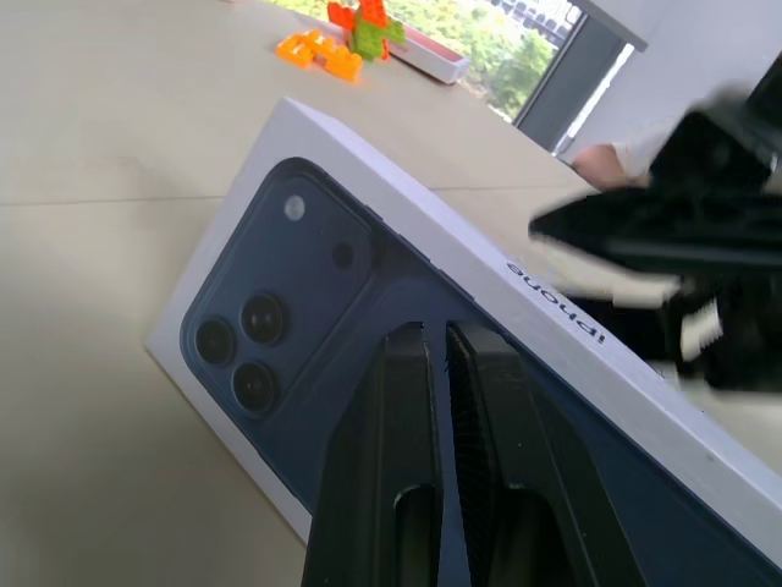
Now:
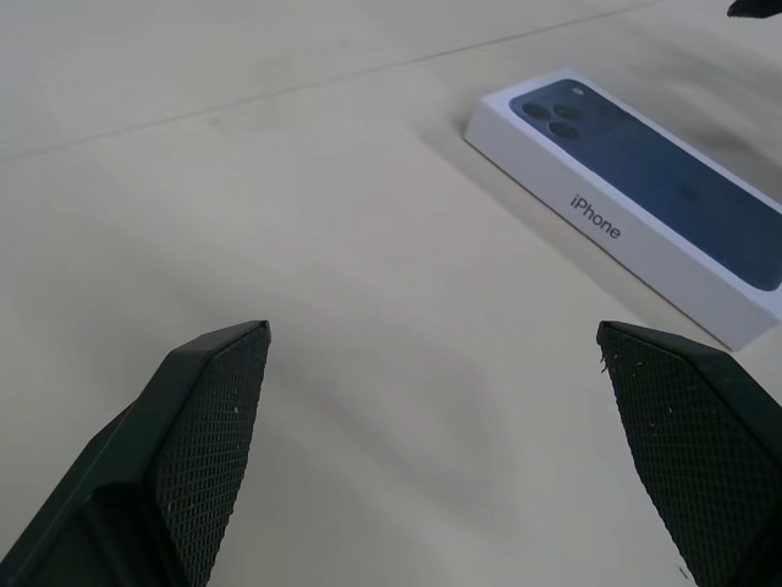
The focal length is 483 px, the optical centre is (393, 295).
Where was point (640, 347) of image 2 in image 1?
on the gripper
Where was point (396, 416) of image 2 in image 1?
out of view
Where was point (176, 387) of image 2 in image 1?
on the gripper
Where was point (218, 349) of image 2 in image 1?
on the gripper
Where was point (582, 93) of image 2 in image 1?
[422, 271]
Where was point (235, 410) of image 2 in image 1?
on the gripper
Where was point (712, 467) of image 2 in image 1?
on the gripper
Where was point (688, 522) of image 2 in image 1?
on the gripper
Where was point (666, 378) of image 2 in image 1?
on the gripper
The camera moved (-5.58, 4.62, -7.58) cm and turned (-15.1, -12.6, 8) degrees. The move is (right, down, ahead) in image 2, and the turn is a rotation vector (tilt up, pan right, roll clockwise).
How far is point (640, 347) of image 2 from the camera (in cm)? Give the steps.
In image 1: it moves with the camera, so can't triangulate
Depth by eye ≈ 8.6 cm
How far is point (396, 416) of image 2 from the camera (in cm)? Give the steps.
In image 1: out of view, so can't triangulate
Depth by eye ≈ 16.1 cm
